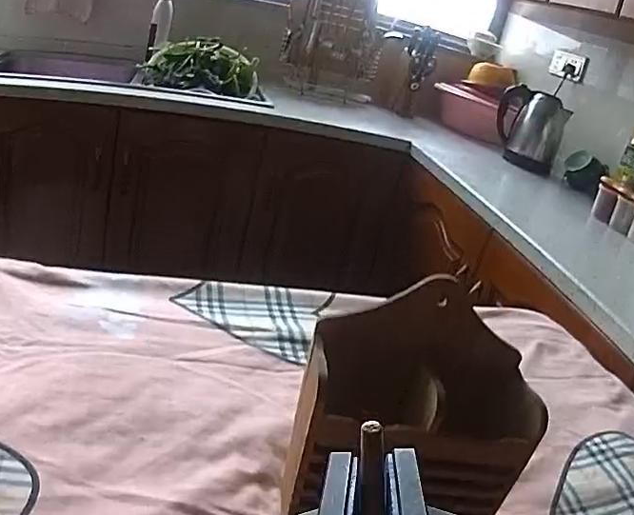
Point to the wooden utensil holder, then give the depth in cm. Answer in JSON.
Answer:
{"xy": [423, 407], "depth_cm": 34.4}

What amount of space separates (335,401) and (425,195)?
3.424 ft

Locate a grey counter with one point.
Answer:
(537, 188)

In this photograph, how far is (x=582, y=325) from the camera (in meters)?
0.80

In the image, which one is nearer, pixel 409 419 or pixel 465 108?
pixel 409 419

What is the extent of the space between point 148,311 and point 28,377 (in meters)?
0.16

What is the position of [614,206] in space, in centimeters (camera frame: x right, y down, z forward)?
(67.0, -12.9, 121.2)

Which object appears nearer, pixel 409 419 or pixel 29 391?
pixel 409 419

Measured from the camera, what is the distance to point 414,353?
373 mm

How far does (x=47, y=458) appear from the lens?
0.38 meters

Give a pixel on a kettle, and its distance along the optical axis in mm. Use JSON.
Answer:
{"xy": [532, 128], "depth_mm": 1539}

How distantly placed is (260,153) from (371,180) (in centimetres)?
29.1

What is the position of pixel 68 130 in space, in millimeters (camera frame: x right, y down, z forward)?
(-577, -301, 1260)

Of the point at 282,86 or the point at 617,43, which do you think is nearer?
the point at 617,43

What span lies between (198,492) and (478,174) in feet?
3.55

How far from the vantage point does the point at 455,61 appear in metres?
1.92

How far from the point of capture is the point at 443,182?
49.97 inches

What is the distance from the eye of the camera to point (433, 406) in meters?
0.33

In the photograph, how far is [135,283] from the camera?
62.7cm

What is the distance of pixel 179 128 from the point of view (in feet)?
4.34
